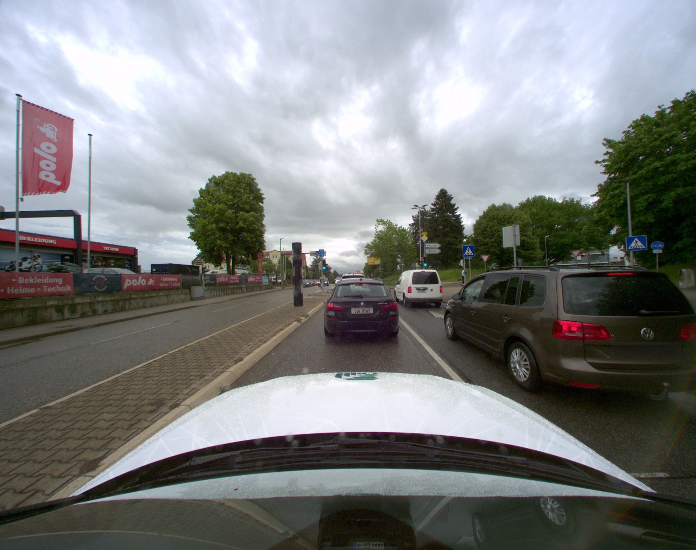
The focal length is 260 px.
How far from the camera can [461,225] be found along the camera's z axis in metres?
57.9

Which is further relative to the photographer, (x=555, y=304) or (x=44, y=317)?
(x=44, y=317)

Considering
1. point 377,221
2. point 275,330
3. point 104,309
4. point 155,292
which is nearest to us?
point 275,330

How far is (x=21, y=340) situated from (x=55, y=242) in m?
26.3

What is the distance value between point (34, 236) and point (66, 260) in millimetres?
3721

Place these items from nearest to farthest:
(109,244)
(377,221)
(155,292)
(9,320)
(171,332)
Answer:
(171,332) < (9,320) < (155,292) < (109,244) < (377,221)

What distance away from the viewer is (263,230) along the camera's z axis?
3830cm

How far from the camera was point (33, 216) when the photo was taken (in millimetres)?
27554

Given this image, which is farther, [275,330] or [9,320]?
[9,320]

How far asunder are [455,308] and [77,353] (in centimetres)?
853

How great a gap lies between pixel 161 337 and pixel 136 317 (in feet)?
23.6

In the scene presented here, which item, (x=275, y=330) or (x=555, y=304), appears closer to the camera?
(x=555, y=304)

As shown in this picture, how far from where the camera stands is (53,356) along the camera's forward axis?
18.8ft

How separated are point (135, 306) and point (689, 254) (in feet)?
127

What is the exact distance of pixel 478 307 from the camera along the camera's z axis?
470 cm

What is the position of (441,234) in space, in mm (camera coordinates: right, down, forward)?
(19399, -8461, 57223)

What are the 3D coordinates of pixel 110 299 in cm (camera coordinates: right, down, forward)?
(-1259, 132, 1354)

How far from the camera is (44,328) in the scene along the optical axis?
9.57 m

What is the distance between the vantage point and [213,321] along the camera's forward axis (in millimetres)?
9529

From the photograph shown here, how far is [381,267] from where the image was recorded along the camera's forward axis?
65384 mm

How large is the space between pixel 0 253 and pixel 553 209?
89726 mm

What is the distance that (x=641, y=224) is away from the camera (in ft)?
71.6

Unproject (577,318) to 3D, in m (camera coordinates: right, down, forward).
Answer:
(2.47, 0.49, 2.86)
